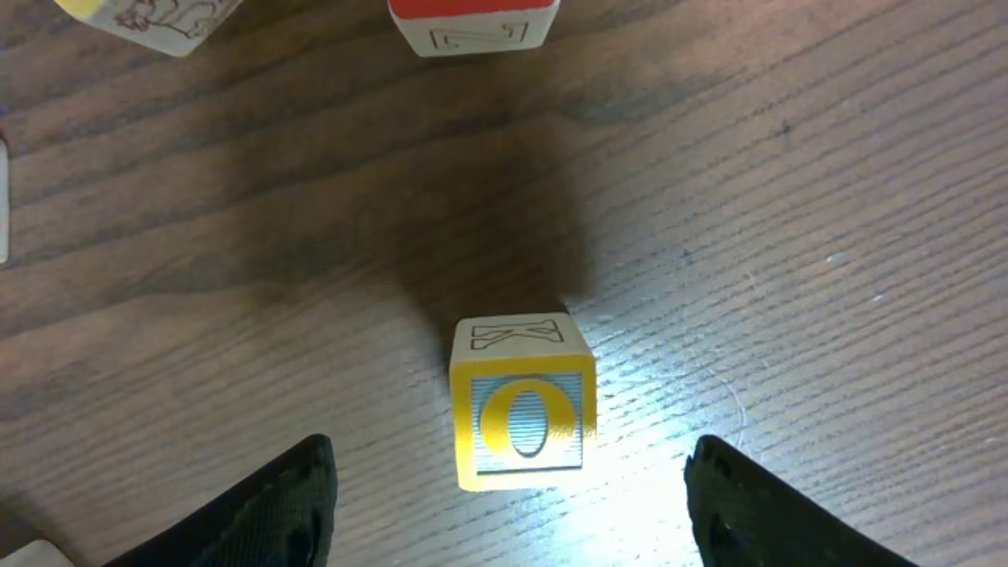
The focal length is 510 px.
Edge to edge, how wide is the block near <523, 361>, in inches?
1.1 inches.
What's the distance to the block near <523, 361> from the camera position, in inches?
4.0 inches.
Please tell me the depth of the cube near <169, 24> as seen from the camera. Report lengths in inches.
4.0 inches.
